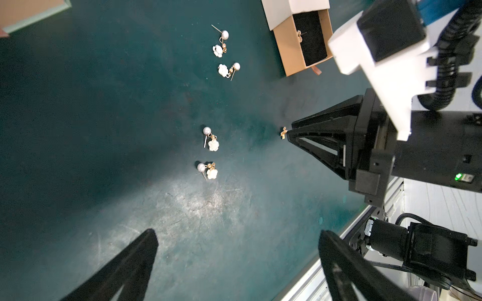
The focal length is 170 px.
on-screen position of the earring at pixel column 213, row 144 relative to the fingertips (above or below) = above
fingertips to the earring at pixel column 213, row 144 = 95 millimeters
